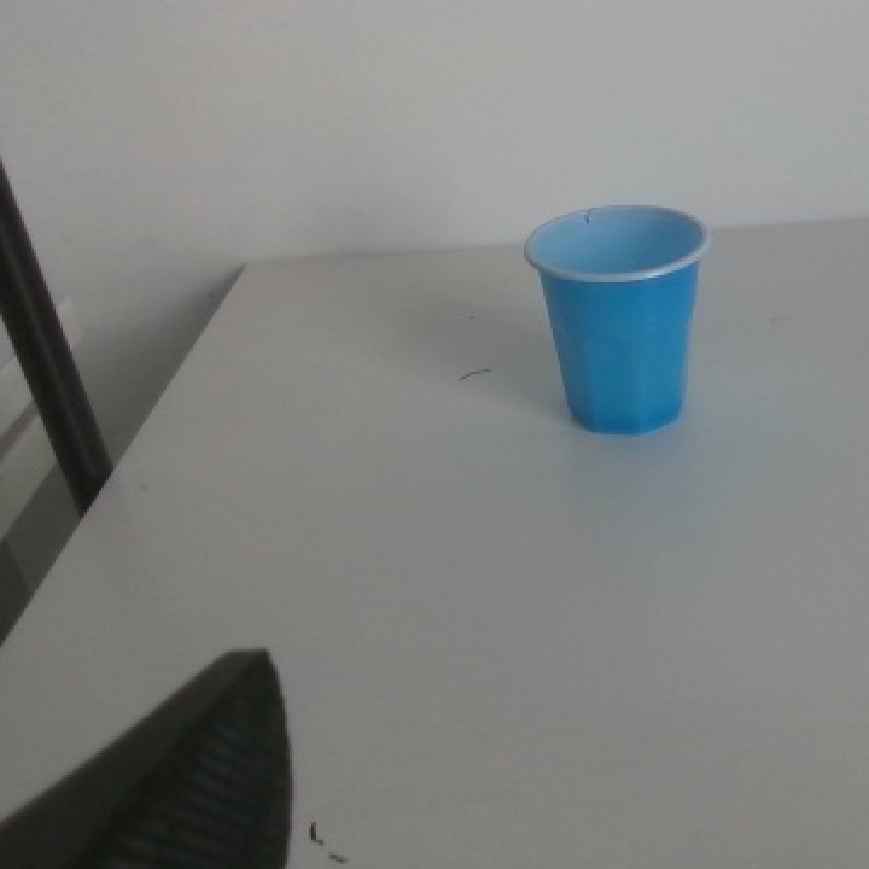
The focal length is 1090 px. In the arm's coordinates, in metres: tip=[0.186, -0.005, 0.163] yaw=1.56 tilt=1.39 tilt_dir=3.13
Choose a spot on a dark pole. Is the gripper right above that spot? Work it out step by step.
Dark pole: pixel (1, 254)
Where the gripper would land: below the image
Error right in the image ≈ -0.224 m
Error up in the image ≈ 0.301 m
Image right, in the arm's axes = (cos(yaw), sin(yaw)) = (cos(1.56), sin(1.56)) = (0.011, 1.000)
Image up, in the arm's axes = (-sin(yaw), cos(yaw)) = (-1.000, 0.011)
Move = error right * image right + error up * image up = -0.224 * (0.011, 1.000) + 0.301 * (-1.000, 0.011) = (-0.303, -0.221) m
New position = tip + move = (0.186, -0.005) + (-0.303, -0.221) = (-0.117, -0.226) m
Length of the move = sqrt((-0.303)^2 + (-0.221)^2) = 0.375 m
Lined up (within 0.02 m)? 0.375 >= 0.02, so no
